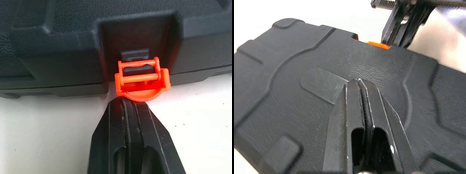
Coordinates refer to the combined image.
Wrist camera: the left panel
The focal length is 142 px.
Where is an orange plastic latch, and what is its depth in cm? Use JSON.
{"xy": [142, 81], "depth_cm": 7.4}
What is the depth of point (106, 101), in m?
0.106
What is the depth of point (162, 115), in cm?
10.3
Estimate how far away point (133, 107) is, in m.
0.075
